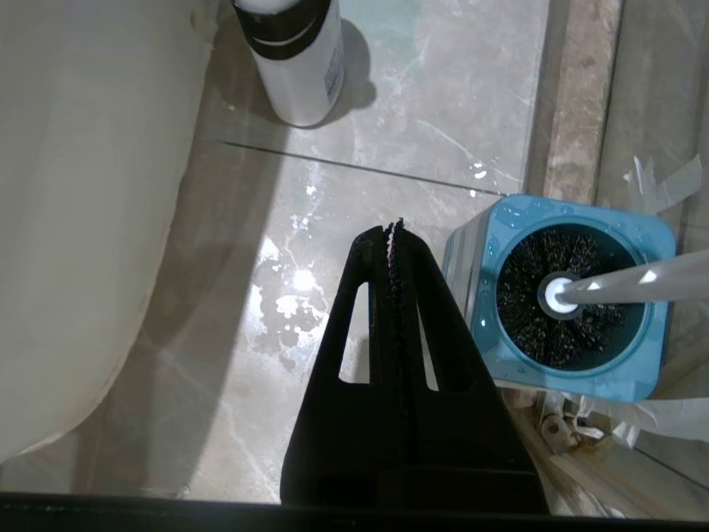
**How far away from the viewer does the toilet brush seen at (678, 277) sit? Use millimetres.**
Approx. 170 mm.

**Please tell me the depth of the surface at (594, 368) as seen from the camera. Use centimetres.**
Approx. 26.7 cm.

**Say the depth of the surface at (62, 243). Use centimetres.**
Approx. 30.6 cm.

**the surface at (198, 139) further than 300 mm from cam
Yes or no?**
Yes.

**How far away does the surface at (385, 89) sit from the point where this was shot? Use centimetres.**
Approx. 46.3 cm.

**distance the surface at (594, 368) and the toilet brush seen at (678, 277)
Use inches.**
Approx. 4.4 in.

